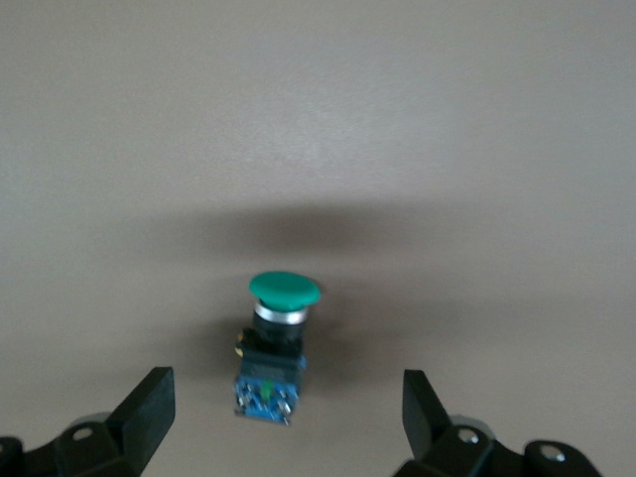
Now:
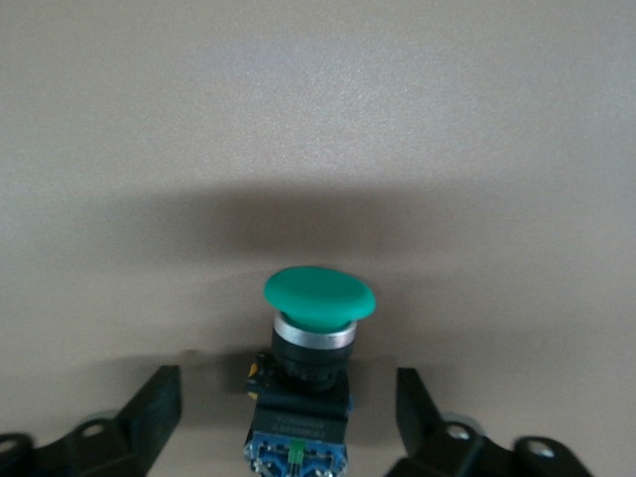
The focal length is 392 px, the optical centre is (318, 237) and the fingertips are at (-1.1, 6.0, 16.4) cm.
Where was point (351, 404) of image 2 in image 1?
[303, 359]
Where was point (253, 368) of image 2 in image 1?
[240, 337]
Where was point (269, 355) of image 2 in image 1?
[250, 329]
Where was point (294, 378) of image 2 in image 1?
[266, 342]
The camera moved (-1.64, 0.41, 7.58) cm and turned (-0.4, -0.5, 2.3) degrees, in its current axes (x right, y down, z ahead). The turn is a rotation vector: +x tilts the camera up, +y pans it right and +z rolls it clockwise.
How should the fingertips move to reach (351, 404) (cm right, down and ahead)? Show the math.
Match in image 1: (303, 359)
Lens distortion: small
Corrected for the turn = (303, 359) rotated by (0.4, 0.5, -2.3) degrees = (311, 356)
Parallax in y = 356 − 404 = -48 px
Pixels from centre = 356 − 237 = 119 px
Depth = (focal length × move down − pixels from centre × move ahead) / parallax = (392 × 0.41 − 119 × 7.58) / (-48) = (160.72 − 902.02) / (-48) = -741.3 / (-48) = 15.4 cm
Right of the camera = (x − centre x) × depth / focal length = (351 − 318) × 15.4 / 392 = 1.3 cm
Down from the camera = (y − centre y) × depth / focal length = (404 − 237) × 15.4 / 392 = 6.6 cm
Offset = (right, down, depth) − fingertips = (1.3, 6.6, 15.4) − (-1.1, 6.0, 16.4) = (2.4, 0.6, -1.0) cm
Is that point where the fingertips would close? maybe
